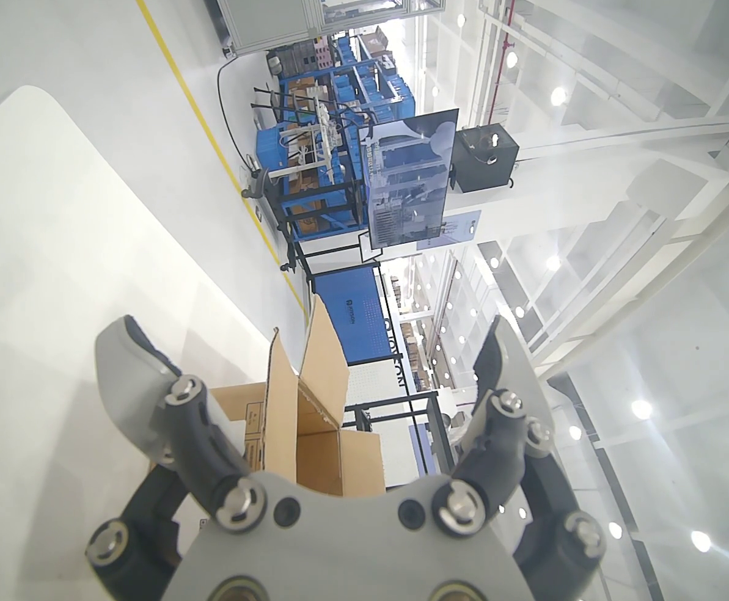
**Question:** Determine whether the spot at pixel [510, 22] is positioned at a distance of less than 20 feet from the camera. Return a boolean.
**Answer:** True

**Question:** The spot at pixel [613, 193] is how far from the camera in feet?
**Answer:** 12 feet

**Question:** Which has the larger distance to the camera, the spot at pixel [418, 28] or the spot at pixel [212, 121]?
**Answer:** The spot at pixel [418, 28]

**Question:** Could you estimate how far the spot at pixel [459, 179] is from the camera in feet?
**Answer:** 12 feet

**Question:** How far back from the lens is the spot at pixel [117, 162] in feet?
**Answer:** 4 feet

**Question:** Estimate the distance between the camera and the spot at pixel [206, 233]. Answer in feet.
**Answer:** 6 feet

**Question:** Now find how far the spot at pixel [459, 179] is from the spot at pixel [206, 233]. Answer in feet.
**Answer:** 10 feet

